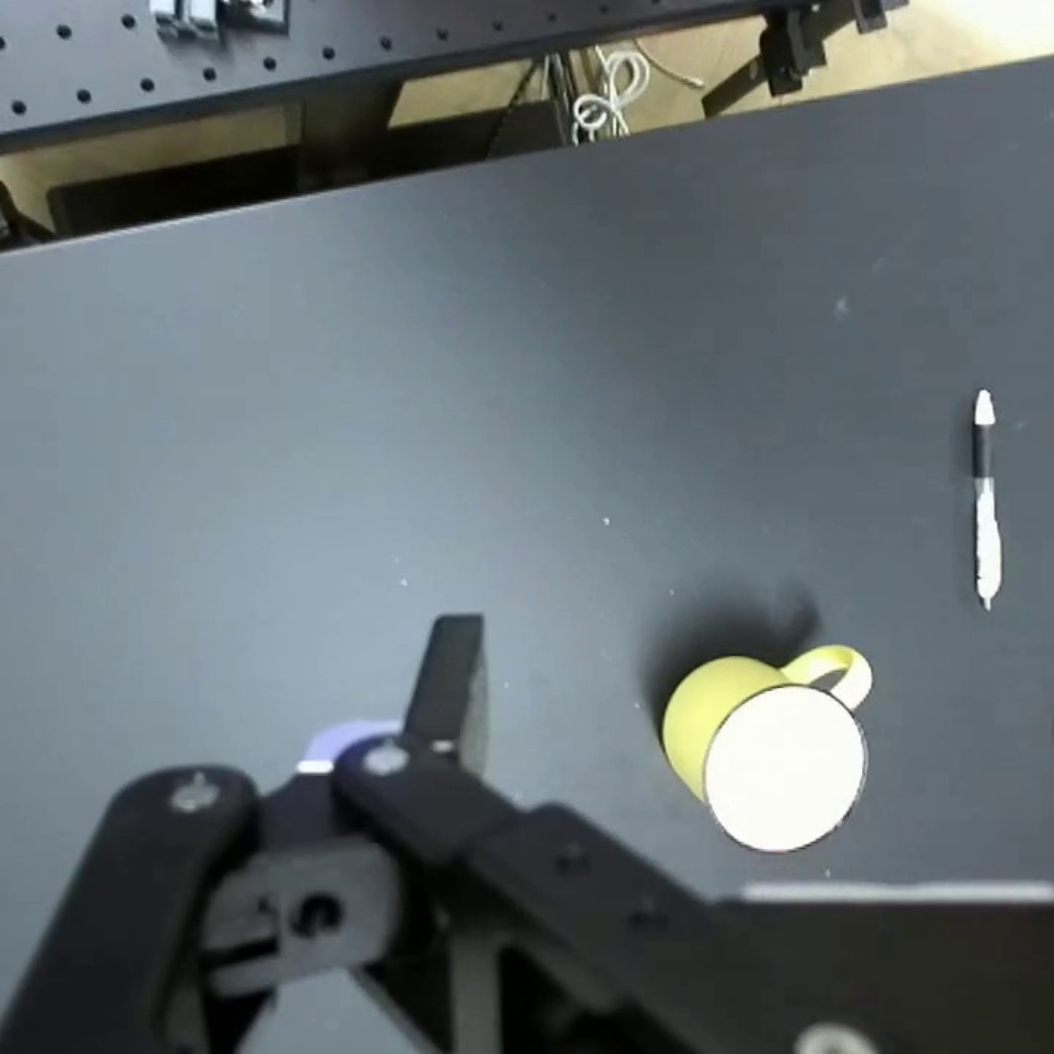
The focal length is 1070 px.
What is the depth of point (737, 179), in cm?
62.0
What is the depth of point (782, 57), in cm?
65.8
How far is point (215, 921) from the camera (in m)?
0.098
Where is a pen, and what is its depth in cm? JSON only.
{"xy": [987, 407], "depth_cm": 67.7}
